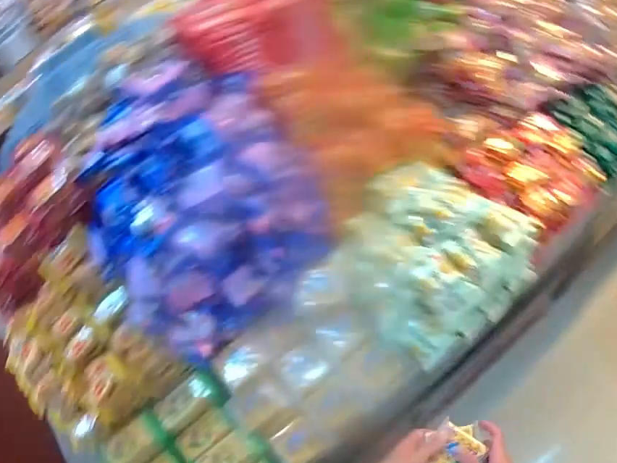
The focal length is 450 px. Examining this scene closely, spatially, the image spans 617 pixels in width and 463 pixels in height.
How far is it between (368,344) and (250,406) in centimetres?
23.5

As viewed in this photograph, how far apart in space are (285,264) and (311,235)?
0.064 m

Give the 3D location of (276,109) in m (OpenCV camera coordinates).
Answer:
(-0.055, -0.200, 0.710)

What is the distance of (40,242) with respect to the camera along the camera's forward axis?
66.9 cm

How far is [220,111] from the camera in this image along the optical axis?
680 millimetres

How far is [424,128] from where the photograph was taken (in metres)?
0.856

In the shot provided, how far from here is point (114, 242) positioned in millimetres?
647

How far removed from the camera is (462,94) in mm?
893

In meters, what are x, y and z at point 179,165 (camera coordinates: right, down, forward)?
(-0.193, -0.100, 0.640)

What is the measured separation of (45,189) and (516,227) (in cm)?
79.8

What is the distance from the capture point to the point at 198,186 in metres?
0.652

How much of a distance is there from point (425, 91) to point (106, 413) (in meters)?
0.862

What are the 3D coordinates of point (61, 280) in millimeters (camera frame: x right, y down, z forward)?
(-434, 72, 692)

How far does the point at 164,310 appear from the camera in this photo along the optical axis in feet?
2.238

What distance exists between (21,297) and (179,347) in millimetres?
317

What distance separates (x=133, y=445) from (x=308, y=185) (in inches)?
20.96

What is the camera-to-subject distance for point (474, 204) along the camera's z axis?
69.7cm

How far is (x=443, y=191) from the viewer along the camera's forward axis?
0.719m
